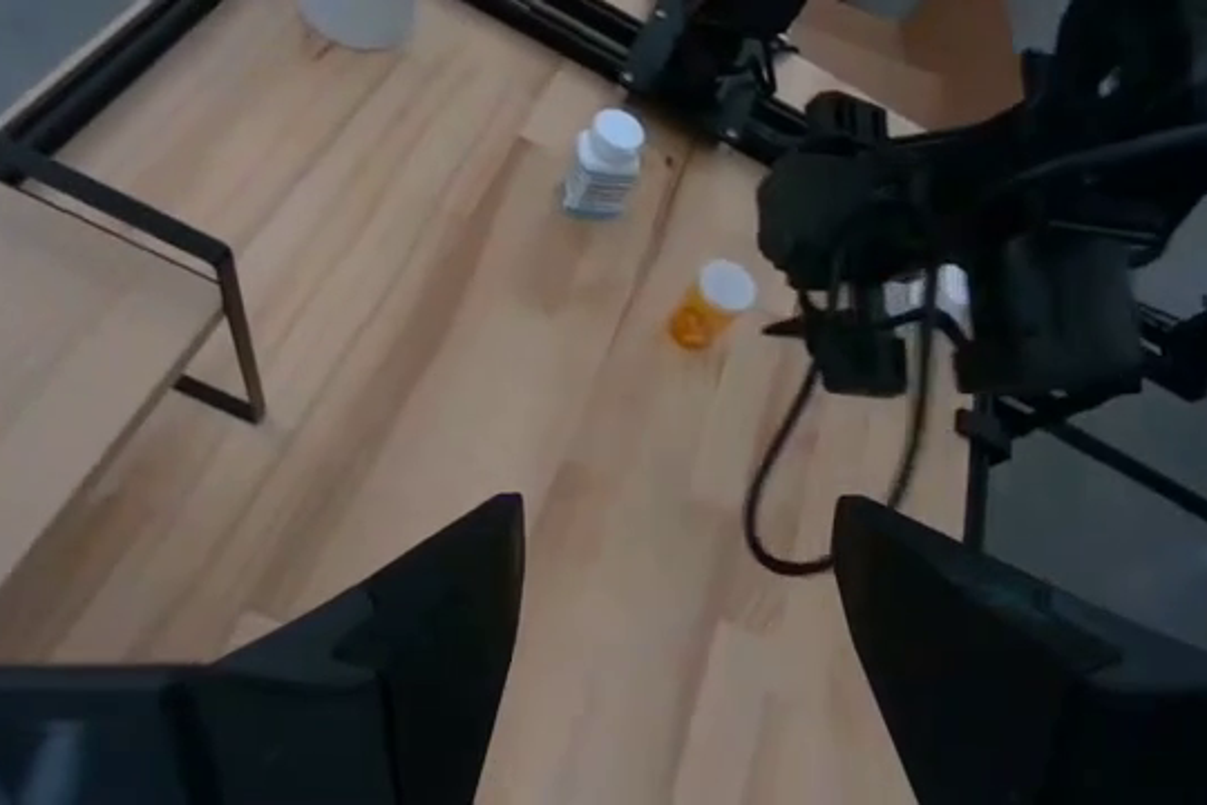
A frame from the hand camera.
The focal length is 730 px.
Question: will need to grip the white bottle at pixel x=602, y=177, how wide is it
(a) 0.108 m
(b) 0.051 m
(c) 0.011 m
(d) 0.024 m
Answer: (b)

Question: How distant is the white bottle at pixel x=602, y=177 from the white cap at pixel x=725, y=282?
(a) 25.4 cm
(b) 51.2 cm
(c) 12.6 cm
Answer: (c)

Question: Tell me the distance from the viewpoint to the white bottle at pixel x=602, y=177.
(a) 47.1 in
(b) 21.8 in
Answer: (b)

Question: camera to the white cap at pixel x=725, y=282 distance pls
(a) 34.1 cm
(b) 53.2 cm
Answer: (b)

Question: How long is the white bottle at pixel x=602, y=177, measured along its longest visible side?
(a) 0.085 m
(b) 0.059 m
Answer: (a)

